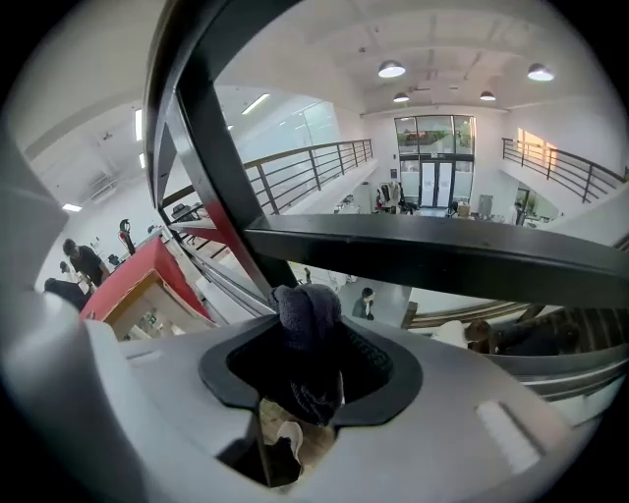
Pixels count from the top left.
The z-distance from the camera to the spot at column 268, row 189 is 1.827 m.
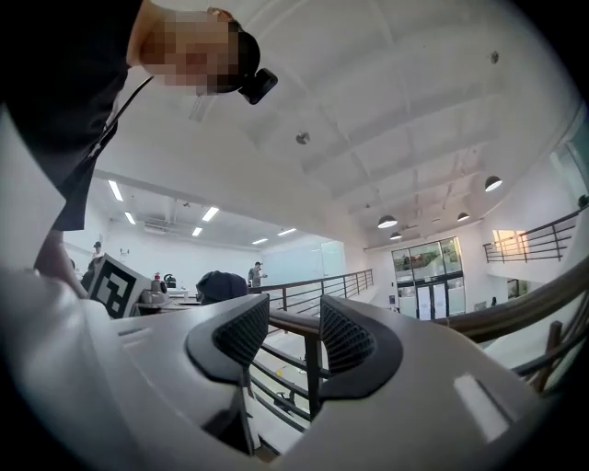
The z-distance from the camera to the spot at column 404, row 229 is 5.133 m.
